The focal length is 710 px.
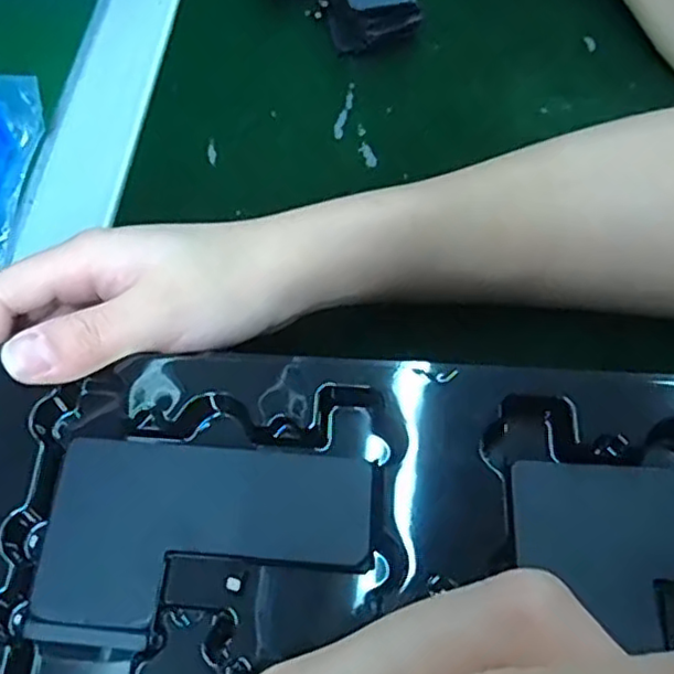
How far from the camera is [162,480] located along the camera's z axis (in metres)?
0.216

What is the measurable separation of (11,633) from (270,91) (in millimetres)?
274

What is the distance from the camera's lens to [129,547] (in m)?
0.208

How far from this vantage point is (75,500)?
0.213 metres

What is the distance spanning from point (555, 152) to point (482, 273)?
56 millimetres

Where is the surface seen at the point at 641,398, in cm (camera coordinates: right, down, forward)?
(9.1, 1.8, 22.3)

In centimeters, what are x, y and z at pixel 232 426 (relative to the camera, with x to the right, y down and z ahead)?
(-3.3, 2.8, 22.5)

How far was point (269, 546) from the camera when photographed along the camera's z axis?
8.20 inches

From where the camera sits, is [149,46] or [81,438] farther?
[149,46]

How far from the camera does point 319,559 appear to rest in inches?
8.14

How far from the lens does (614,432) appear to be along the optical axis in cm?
21.8

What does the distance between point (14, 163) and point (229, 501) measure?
0.742 ft

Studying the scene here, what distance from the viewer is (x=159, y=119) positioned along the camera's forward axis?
0.352 m

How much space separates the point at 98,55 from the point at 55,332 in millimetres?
229

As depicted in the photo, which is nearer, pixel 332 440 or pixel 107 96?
pixel 332 440

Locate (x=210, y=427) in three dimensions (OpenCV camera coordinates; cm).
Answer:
(-4.0, 2.9, 22.3)

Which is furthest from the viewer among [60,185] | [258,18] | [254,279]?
[258,18]

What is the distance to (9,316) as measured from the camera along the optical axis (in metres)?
0.236

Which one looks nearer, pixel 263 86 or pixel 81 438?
pixel 81 438

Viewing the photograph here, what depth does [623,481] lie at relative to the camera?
218 mm

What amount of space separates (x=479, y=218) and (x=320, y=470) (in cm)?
10.7

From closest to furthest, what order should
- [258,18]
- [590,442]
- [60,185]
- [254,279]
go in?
1. [590,442]
2. [254,279]
3. [60,185]
4. [258,18]
